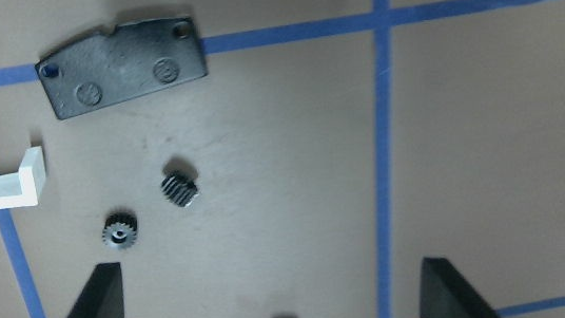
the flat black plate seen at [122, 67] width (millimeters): 41
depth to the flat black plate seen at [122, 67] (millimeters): 273
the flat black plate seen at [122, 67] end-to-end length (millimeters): 93
